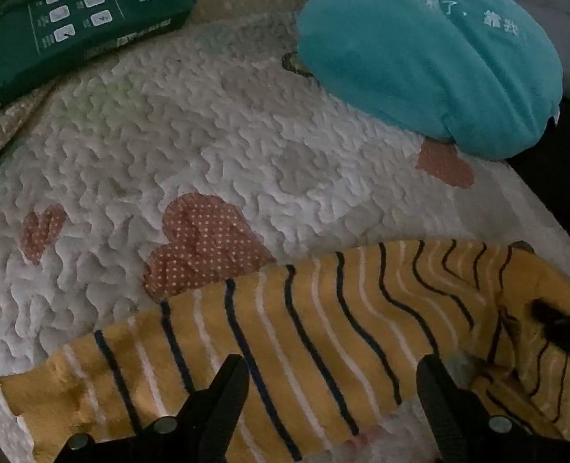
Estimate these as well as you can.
The estimated depth of pixel (520,198) from the camera is 38 centimeters.
The estimated depth of pixel (220,23) from the camera is 35 centimeters.
The estimated depth of pixel (527,346) from the camera is 21 centimeters.
The estimated depth of pixel (132,387) from the camera is 15 centimeters.
The estimated depth of pixel (413,23) from the camera is 28 centimeters.
